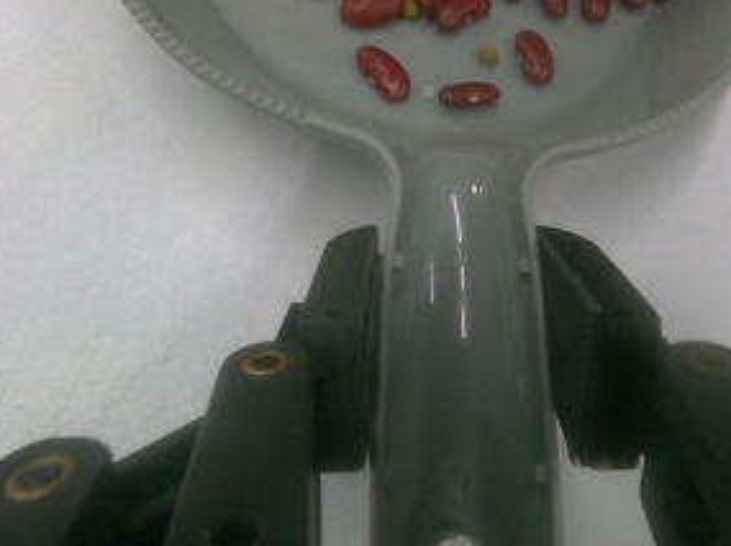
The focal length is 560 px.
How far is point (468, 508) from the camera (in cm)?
7.2
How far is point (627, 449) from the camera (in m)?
0.073
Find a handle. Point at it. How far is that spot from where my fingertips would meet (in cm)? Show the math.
Where the fingertips would meet: pixel (450, 275), depth ≈ 11.4 cm
Handle: pixel (465, 470), depth ≈ 7.3 cm
Ahead = object depth − fingertip depth = 7.3 − 11.4 = -4.1 cm
Right of the fingertips ≈ -0.1 cm
Down from the fingertips ≈ 2.3 cm
Straight-line distance = √(ahead² + right² + down²) = √((-4.1)² + (-0.1)² + 2.3²) = 4.7 cm
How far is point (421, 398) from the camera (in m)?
0.078
